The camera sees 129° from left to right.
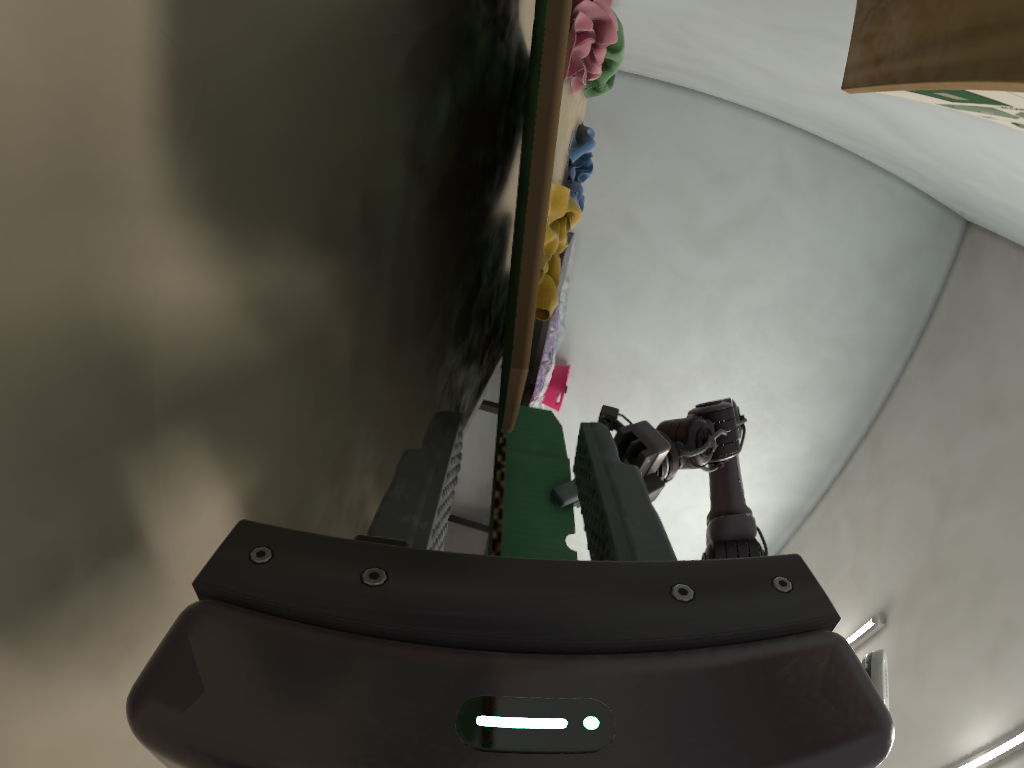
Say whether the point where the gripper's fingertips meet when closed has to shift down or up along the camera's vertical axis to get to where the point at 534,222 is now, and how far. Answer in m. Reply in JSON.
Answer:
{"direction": "up", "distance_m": 0.042}

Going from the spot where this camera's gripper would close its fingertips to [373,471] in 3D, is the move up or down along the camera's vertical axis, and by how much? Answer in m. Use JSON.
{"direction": "down", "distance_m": 0.026}

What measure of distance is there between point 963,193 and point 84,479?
2009mm

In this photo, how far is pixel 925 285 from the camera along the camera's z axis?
1597 mm

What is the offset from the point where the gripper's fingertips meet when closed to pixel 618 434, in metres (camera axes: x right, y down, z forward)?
(0.111, 0.033, 0.314)

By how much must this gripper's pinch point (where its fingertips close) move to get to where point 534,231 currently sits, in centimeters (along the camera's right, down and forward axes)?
(0.0, -4.1, -10.4)

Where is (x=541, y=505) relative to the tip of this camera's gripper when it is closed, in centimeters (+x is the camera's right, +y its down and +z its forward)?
(2.7, 10.0, 27.9)

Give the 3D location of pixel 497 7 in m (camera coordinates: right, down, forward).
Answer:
(-0.008, -0.218, 0.199)

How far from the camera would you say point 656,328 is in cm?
212.6

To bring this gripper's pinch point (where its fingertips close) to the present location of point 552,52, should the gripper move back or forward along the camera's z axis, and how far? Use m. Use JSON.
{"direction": "back", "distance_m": 0.119}

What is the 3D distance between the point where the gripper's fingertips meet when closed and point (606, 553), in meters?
0.068

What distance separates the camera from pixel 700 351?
212.9 centimetres

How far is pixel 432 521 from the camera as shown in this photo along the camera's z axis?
0.101 m

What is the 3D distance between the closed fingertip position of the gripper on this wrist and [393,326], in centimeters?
9.2

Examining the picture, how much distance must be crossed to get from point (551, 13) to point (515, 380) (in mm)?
57

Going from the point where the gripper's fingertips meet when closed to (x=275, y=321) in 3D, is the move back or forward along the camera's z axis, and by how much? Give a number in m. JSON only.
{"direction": "back", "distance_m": 0.042}

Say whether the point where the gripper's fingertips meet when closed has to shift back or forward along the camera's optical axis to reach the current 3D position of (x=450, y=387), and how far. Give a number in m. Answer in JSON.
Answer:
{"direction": "forward", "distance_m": 0.197}

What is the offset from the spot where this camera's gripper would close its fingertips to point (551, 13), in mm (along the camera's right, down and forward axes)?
(2, -64, -122)

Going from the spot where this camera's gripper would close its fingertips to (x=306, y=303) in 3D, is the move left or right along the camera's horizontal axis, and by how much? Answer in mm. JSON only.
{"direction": "left", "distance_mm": 69}
